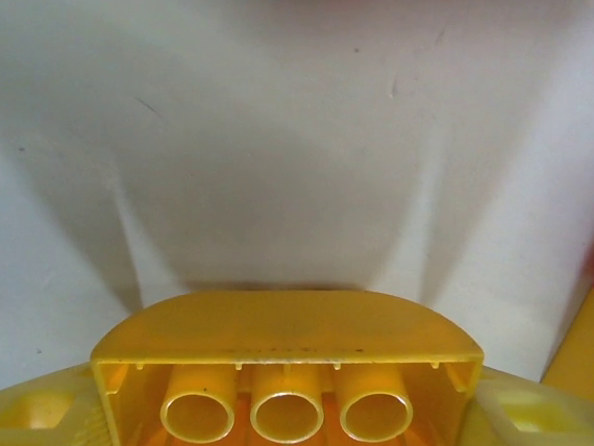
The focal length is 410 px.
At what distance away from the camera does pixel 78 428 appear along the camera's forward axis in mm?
60

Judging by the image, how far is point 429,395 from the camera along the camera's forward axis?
8.5 centimetres

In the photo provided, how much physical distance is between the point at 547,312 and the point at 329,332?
0.185ft

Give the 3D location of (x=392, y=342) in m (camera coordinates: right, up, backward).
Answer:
(0.017, -0.021, -0.072)

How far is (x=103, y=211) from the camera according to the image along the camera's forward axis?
81mm

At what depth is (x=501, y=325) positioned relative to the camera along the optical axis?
0.318 ft

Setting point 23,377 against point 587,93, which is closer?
point 587,93

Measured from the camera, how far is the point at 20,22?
6.7 cm

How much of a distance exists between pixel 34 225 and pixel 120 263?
0.018m

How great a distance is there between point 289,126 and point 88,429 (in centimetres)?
6.1

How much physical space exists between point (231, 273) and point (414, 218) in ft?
0.131

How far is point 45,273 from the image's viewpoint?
86 mm

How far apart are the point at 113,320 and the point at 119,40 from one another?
5.9 centimetres

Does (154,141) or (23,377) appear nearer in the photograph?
(154,141)

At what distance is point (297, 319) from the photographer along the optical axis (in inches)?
3.04

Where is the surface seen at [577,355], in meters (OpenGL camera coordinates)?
(0.061, -0.029, -0.091)

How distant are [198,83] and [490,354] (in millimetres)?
90

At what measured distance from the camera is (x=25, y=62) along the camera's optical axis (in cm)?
6.9

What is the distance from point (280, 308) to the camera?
0.264 feet

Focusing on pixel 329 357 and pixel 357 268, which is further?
pixel 357 268

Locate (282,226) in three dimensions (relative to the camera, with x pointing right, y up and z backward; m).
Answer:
(-0.003, -0.001, -0.084)
